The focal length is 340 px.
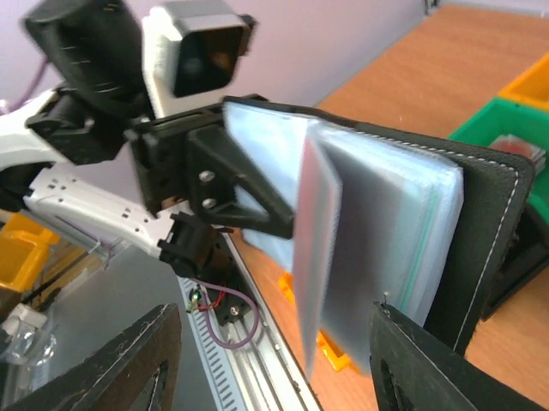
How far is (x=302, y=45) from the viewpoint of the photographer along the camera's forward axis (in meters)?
0.76

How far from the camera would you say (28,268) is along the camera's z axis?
803 mm

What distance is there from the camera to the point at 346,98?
2.432ft

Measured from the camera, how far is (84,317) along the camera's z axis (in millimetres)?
728

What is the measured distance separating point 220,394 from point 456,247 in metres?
0.47

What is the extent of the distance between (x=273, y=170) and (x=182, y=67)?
0.07 m

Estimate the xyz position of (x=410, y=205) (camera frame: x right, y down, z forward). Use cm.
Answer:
(4.3, 0.1, 10.5)

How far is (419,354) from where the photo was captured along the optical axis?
66 mm

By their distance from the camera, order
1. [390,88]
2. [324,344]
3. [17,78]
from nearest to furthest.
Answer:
[324,344], [17,78], [390,88]

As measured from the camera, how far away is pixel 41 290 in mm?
877

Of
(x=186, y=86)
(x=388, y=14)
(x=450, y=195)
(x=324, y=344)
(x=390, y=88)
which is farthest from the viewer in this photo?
(x=388, y=14)

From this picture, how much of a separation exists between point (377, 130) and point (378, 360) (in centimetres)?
7.6

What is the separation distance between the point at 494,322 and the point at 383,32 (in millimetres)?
720

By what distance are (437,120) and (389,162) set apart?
0.55 m

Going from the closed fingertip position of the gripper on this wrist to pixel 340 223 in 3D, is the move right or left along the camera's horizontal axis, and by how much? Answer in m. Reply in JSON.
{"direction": "right", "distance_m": 0.027}

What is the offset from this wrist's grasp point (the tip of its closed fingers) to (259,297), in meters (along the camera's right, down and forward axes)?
(-0.021, 0.120, 0.453)

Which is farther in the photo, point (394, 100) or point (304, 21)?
point (304, 21)

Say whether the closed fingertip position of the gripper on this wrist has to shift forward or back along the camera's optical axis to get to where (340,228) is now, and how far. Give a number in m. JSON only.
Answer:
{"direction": "forward", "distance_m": 0.042}

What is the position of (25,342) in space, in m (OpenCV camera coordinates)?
(-0.503, 0.284, 0.679)

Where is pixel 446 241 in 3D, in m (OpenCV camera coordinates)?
(0.053, 0.012, 0.103)

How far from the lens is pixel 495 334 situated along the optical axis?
0.37 metres

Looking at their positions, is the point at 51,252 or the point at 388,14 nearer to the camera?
the point at 388,14

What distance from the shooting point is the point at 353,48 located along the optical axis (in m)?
0.82

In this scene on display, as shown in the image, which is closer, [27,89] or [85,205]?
[85,205]

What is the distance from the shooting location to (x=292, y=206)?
175 millimetres

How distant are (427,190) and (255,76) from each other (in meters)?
0.72

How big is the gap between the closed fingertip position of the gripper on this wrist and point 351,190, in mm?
57
